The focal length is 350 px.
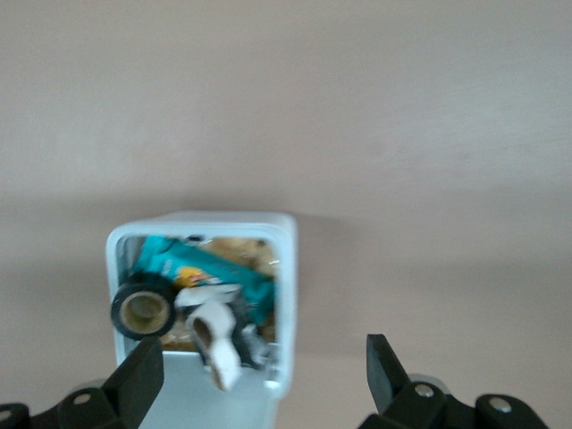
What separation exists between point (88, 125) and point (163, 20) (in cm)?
14.3

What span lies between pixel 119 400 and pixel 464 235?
1.148 feet

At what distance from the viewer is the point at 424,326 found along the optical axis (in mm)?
382

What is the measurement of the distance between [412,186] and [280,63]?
0.19 metres

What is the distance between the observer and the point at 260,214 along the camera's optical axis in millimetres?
355

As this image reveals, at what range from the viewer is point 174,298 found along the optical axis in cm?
27.6

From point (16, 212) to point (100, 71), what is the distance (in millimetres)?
200

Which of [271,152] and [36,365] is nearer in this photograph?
[271,152]

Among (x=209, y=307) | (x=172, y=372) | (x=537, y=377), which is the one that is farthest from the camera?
(x=537, y=377)

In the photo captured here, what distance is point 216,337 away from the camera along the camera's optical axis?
0.830 feet

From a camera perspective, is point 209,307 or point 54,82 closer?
point 209,307

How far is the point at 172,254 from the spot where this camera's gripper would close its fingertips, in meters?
0.15

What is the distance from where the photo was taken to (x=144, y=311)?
0.28 metres

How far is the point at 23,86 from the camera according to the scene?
389 millimetres

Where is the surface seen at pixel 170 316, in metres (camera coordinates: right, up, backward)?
(-0.095, -0.081, -0.277)

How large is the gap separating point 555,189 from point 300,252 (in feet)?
0.88

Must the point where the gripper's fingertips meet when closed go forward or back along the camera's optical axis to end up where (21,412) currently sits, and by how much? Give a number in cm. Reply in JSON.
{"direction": "back", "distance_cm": 6.6}

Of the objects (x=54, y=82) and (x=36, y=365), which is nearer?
(x=54, y=82)

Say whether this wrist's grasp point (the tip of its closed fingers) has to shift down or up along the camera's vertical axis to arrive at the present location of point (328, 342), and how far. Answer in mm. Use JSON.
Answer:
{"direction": "down", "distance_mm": 86}

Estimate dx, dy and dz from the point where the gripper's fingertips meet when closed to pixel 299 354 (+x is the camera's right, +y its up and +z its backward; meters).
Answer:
(0.024, -0.102, -0.238)

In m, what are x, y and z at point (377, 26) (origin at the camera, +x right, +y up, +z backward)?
(0.089, 0.189, -0.341)

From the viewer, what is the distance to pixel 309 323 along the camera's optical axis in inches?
15.56

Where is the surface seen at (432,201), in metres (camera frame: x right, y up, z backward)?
(0.151, 0.015, -0.361)

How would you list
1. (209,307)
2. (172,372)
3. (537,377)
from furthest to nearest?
(537,377) → (172,372) → (209,307)

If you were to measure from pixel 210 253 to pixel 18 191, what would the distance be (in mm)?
282

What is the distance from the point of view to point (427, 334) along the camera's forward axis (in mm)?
383

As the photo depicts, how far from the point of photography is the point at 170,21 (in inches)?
14.25
